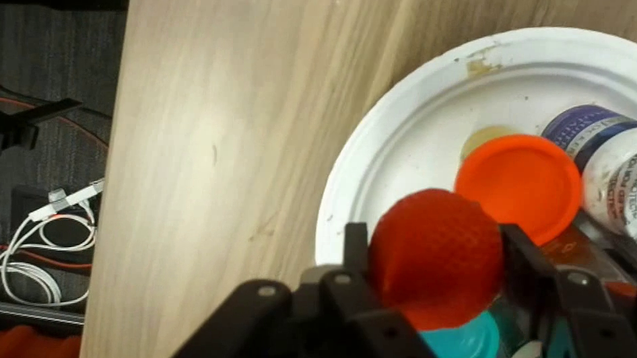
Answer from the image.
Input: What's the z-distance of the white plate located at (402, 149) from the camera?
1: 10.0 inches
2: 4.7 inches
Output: 1
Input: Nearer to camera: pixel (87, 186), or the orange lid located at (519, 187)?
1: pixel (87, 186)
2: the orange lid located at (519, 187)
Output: 2
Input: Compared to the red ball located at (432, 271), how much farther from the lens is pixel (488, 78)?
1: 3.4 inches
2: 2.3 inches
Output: 1
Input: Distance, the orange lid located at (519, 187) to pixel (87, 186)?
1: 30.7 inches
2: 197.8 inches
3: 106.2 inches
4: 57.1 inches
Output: 4
